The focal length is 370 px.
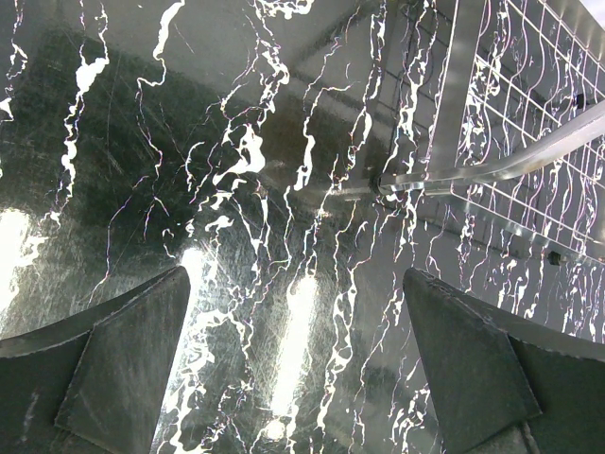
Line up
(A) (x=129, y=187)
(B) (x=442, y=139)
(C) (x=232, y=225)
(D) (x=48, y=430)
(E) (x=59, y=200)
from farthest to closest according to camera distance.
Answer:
(B) (x=442, y=139)
(C) (x=232, y=225)
(A) (x=129, y=187)
(E) (x=59, y=200)
(D) (x=48, y=430)

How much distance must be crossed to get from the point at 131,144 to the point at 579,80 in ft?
2.21

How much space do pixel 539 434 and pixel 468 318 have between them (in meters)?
0.03

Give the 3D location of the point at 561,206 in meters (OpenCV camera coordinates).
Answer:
(0.404, -0.037, 0.571)

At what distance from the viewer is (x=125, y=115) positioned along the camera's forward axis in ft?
0.85

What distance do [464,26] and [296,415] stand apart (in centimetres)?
39.7

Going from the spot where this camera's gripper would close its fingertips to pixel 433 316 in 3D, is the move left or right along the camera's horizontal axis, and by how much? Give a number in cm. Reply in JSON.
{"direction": "right", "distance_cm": 4.4}

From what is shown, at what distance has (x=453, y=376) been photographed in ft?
0.34

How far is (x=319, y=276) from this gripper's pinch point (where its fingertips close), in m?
0.20

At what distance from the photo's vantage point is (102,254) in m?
0.25

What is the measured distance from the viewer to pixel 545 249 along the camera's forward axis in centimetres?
55.1

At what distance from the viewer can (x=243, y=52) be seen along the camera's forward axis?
30.0cm

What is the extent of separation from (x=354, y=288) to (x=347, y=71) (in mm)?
211

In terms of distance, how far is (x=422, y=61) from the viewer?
404 mm

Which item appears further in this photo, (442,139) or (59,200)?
(442,139)

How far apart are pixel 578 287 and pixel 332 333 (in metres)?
0.50

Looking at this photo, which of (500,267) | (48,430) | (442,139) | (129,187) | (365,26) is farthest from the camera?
(500,267)

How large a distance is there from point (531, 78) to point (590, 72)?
173mm

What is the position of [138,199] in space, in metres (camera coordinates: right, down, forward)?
(-0.119, -0.023, 0.264)

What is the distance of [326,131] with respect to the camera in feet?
1.13

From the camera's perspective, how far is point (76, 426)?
0.245ft

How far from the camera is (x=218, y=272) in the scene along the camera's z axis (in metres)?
0.30

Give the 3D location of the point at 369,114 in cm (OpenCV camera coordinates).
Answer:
(6.5, -11.6, 36.9)

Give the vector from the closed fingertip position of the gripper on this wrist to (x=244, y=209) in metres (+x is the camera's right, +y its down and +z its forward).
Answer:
(-0.047, -0.037, 0.157)

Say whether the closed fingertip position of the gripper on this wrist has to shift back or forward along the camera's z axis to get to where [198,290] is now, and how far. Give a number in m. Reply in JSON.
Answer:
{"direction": "forward", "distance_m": 0.140}

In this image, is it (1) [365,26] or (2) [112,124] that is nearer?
(2) [112,124]

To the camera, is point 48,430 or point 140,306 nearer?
point 48,430
